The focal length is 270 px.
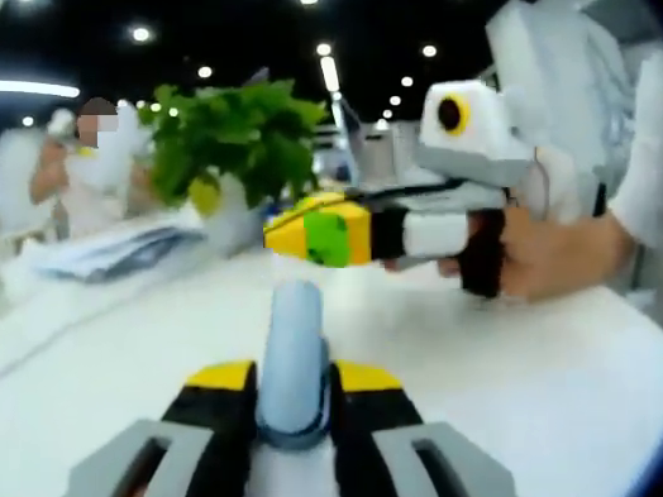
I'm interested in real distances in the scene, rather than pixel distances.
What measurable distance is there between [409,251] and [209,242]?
36.9 centimetres

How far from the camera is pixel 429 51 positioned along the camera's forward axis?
9.659ft

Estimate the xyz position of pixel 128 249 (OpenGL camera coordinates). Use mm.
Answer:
(-279, -5, -297)

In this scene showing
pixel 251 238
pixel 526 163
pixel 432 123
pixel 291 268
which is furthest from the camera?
pixel 251 238

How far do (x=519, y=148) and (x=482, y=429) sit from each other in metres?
0.150

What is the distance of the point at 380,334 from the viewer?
17.1cm

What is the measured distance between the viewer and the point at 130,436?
42mm

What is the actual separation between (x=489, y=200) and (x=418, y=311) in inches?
4.00

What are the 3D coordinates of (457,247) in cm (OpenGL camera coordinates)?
(6.2, 0.0, -12.2)

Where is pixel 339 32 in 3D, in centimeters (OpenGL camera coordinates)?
(20.8, 294.1, -282.7)

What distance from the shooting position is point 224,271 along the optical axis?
0.968 feet

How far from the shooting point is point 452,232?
0.390ft

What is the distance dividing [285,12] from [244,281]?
3499 millimetres

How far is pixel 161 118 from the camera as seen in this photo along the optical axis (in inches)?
10.93

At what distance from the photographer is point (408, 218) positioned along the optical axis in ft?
0.390

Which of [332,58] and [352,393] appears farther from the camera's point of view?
[332,58]

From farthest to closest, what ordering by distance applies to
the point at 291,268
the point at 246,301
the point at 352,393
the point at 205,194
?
the point at 205,194 → the point at 291,268 → the point at 246,301 → the point at 352,393

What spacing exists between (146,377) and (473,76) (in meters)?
5.682

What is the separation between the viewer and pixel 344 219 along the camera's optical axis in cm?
11.1

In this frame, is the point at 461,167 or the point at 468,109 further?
the point at 461,167

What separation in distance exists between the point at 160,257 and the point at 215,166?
15.0 centimetres

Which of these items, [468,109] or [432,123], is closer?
[468,109]

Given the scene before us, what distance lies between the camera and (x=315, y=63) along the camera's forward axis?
12.123 ft
